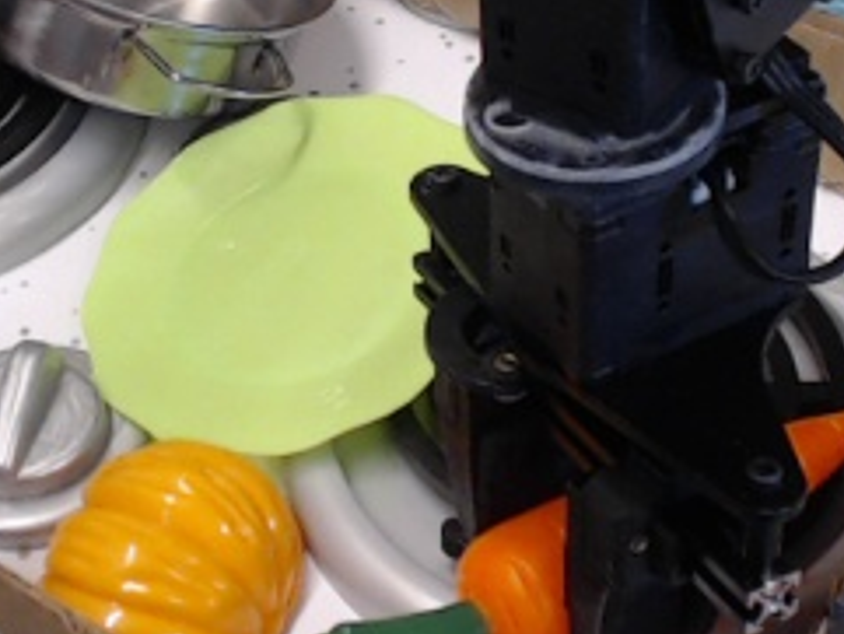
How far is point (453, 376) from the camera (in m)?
0.38
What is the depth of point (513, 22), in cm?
31.3
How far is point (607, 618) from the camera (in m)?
0.36
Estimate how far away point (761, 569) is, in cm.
33.2
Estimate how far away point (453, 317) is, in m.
0.38
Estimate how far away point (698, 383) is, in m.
0.34
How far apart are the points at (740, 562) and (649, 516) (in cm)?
1.6
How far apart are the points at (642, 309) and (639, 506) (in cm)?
3.2
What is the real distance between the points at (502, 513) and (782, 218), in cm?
9.0
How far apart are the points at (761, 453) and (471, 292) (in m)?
0.07
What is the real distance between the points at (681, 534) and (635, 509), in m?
0.008
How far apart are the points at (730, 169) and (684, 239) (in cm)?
1.3
